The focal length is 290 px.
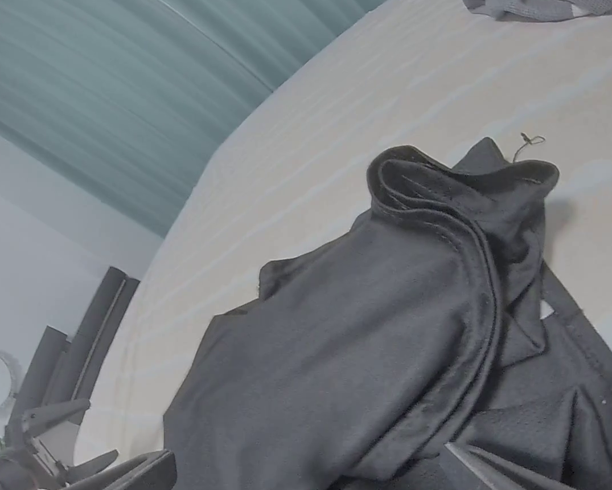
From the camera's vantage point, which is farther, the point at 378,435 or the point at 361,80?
the point at 361,80

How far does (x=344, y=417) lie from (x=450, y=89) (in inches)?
11.06

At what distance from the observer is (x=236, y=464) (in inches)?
5.23

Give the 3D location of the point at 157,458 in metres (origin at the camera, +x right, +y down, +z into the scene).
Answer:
(-0.047, 0.063, 0.069)

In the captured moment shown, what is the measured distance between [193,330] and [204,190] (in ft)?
2.27

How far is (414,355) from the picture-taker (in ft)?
0.36

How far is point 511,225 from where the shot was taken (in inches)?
4.50

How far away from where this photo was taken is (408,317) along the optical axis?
4.92 inches

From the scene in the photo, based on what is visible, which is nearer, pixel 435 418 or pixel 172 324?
pixel 435 418

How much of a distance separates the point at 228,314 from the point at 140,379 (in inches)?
10.62

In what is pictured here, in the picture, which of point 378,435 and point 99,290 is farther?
point 99,290

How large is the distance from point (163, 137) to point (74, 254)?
3.931 ft

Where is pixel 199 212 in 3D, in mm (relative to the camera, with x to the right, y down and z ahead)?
(-276, -90, 756)

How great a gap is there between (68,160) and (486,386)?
2.75m

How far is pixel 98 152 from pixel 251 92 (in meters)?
1.26

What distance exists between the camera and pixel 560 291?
0.321 feet

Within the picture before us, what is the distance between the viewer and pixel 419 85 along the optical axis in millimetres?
296

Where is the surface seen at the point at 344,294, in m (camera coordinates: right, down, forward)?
(0.022, 0.027, 0.162)

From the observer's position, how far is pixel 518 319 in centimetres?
9.6

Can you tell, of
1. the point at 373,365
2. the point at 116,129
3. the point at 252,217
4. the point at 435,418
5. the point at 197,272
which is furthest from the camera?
the point at 116,129

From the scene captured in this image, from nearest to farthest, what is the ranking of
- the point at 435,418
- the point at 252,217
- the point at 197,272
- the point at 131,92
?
the point at 435,418, the point at 252,217, the point at 197,272, the point at 131,92

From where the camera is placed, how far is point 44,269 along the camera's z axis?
180.7 centimetres

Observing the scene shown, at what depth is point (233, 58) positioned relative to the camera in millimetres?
1382
